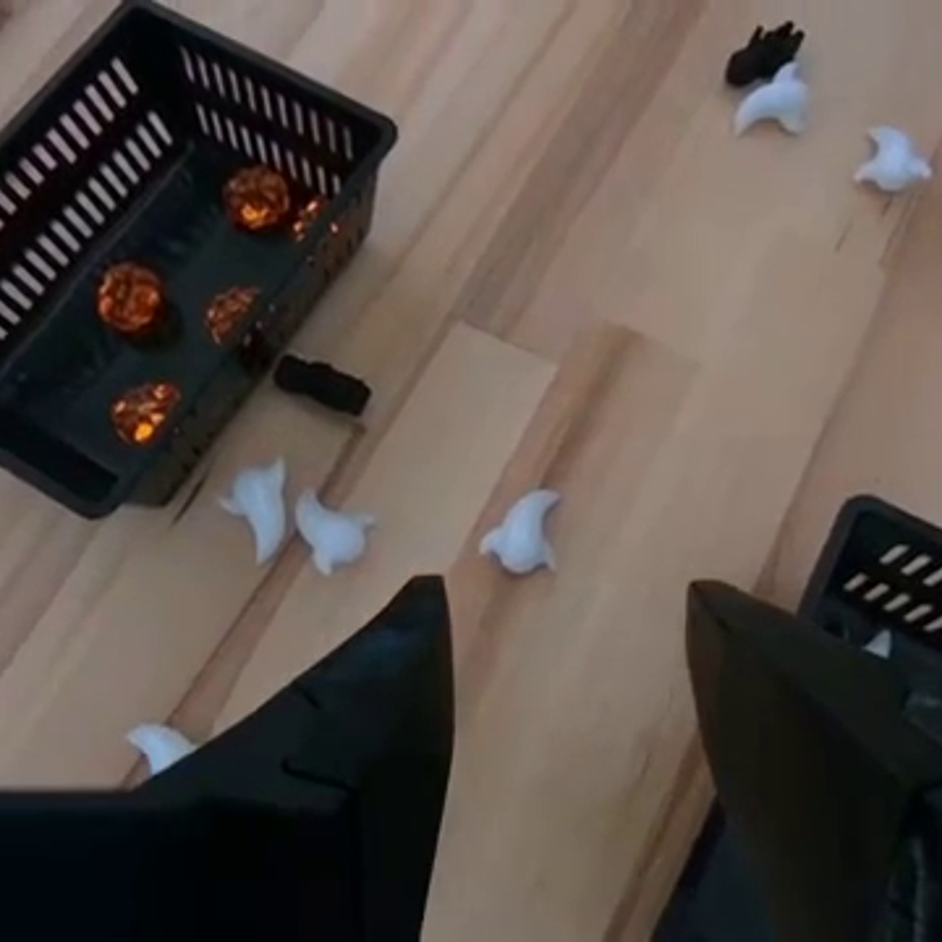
Q1. Were the wrist camera rolled upside down about its lens axis, would the white ghost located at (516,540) show up to the left or right of the orange rounded decoration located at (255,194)?
A1. Left

Q2. If you removed whichever of the orange rounded decoration or the white ghost is further right in the image, which would remain?
A2. The orange rounded decoration

